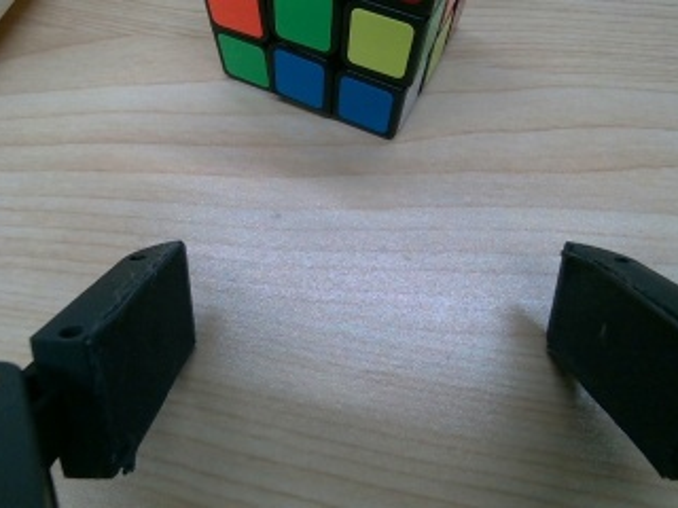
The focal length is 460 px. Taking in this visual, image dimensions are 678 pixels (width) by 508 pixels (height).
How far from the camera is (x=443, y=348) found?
10.1 centimetres

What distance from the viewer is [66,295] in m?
0.10

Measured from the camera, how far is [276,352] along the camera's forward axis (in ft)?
0.33

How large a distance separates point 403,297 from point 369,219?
0.02m

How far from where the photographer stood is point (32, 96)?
5.23 inches

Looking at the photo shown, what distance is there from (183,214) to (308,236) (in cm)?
3.2

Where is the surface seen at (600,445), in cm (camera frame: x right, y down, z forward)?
(5.3, 3.9, 9.2)

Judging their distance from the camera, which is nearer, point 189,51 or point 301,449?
point 301,449

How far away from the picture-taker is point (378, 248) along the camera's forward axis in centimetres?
11.2

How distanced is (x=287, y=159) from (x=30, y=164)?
0.07 metres

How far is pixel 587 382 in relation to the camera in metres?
0.08

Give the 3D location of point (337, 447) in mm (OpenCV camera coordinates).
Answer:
(0, 39, 91)

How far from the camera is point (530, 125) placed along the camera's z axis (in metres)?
0.13

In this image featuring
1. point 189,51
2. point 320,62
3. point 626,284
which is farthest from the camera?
point 189,51

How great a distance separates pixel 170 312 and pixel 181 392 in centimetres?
2.6

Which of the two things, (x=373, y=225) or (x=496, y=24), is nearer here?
(x=373, y=225)

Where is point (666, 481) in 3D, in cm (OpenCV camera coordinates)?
(6.4, 4.4, 9.0)

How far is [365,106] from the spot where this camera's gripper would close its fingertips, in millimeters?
45

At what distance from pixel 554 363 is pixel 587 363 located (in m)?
0.02

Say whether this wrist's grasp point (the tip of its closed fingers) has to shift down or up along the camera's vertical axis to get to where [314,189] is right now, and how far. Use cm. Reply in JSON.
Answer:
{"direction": "up", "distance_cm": 2.3}

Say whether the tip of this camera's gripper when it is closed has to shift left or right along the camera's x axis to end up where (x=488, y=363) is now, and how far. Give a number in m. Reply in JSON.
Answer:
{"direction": "right", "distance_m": 0.025}

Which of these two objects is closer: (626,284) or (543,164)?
(626,284)

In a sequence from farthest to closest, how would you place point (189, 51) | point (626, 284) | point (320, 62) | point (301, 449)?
1. point (189, 51)
2. point (320, 62)
3. point (301, 449)
4. point (626, 284)

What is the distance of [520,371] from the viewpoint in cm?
9.9

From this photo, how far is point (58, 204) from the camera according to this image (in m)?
0.12

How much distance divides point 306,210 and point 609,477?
8.6 cm

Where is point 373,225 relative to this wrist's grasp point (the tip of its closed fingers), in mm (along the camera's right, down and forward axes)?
(1, -14, 2)
